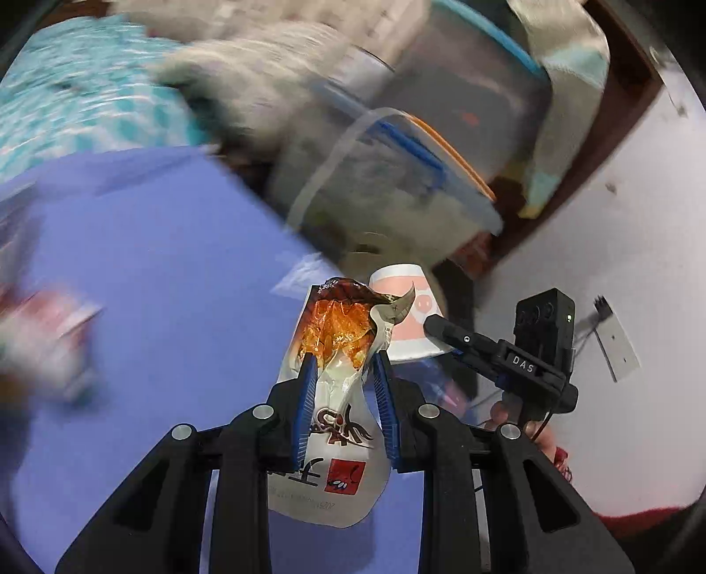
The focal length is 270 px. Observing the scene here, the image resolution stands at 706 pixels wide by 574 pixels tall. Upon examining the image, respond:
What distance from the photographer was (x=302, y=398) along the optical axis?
0.086 m

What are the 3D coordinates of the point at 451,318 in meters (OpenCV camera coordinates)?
(0.368, 0.074, 0.898)

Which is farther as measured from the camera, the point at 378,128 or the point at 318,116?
the point at 318,116

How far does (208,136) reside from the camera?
45.3cm

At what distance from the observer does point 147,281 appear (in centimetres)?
20.1

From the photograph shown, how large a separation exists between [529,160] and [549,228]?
810 millimetres

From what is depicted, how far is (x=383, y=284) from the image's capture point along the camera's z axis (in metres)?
0.231

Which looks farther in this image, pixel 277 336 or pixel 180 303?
pixel 277 336

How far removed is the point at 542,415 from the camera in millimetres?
188

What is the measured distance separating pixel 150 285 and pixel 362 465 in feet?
0.743

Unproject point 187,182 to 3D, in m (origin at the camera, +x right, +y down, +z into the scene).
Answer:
(-0.216, -0.156, 0.300)

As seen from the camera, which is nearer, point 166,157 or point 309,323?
point 309,323

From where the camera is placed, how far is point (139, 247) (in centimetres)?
21.3

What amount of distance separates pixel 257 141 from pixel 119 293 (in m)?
0.398

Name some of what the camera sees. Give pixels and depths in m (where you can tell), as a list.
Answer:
- cup [411,318]
- teal patterned cloth [79,101]
- torn white snack wrapper [335,406]: 0.115 m

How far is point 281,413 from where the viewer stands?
79 mm

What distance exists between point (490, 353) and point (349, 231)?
405 mm

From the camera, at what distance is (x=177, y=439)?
61 millimetres
